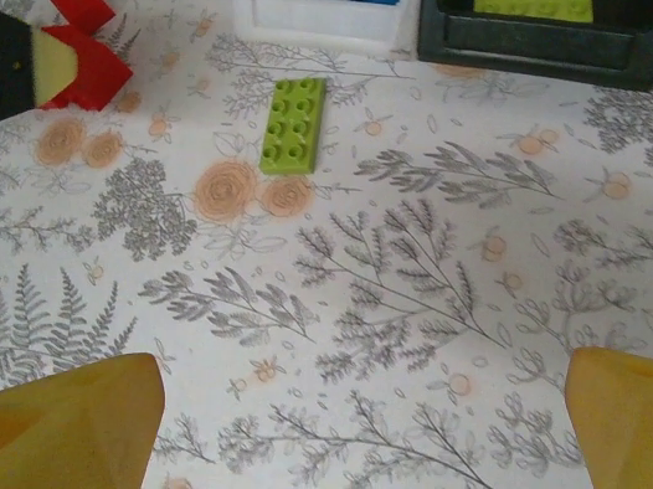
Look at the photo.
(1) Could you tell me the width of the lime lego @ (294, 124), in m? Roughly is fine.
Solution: 0.03
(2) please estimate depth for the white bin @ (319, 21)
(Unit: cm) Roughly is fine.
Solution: 28
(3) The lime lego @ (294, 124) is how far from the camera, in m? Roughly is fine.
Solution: 0.29
